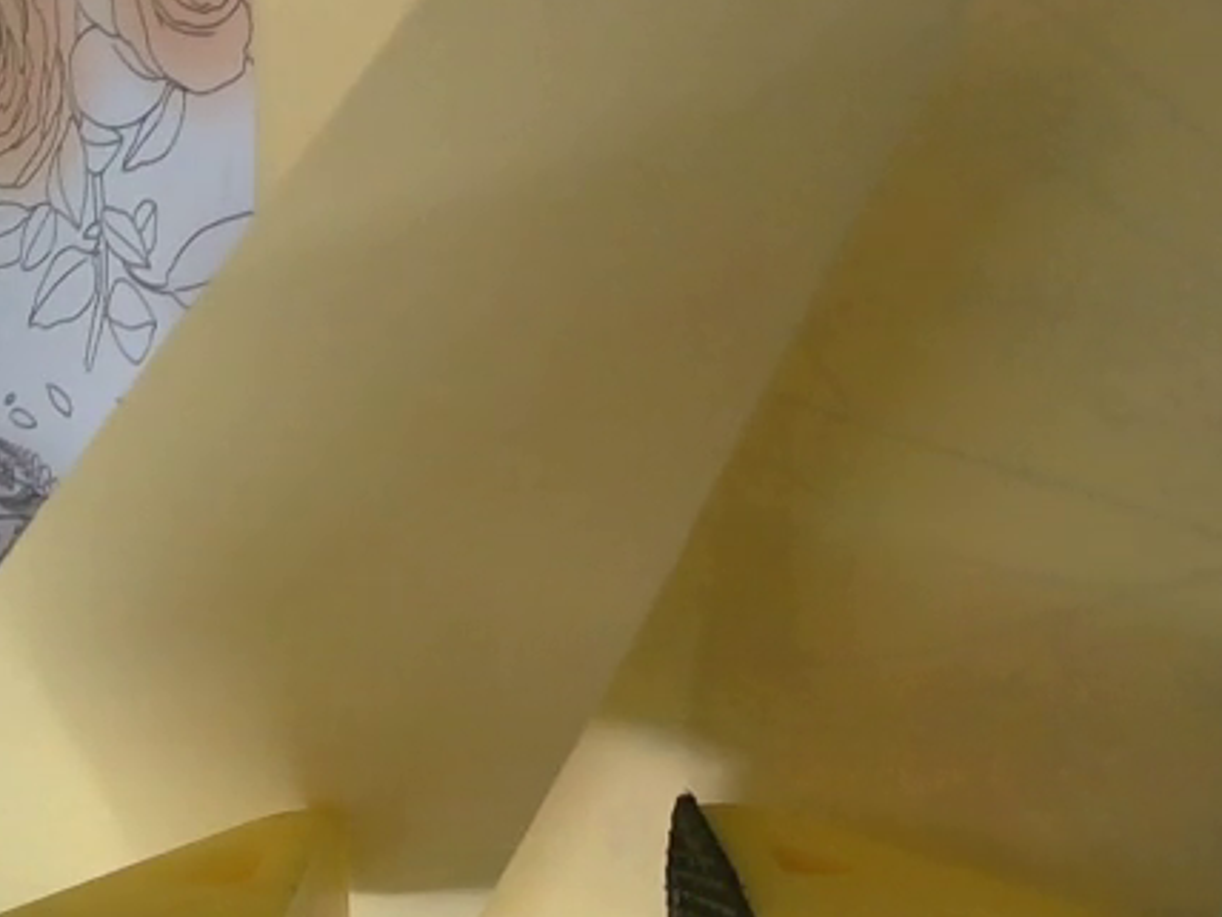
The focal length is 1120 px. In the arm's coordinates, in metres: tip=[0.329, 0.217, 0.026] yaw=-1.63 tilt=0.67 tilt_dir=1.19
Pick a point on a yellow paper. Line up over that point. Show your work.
Yellow paper: pixel (352, 567)
Where the gripper would land: (516, 855)
Error right in the image ≈ -0.010 m
Error up in the image ≈ 0.026 m
Image right, in the arm's axes = (cos(yaw), sin(yaw)) = (cos(-1.63), sin(-1.63)) = (-0.059, -0.998)
Image up, in the arm's axes = (-sin(yaw), cos(yaw)) = (0.998, -0.059)
Move = error right · image right + error up · image up = -0.010 · (-0.059, -0.998) + 0.026 · (0.998, -0.059) = (0.027, 0.008) m
Target = tip + move = (0.329, 0.217) + (0.027, 0.008) = (0.356, 0.225) m
Length of the move = √(0.027² + 0.008²) = 0.028 m
Lined up before moving (within 0.02 m)? 0.028 ≥ 0.02, so no
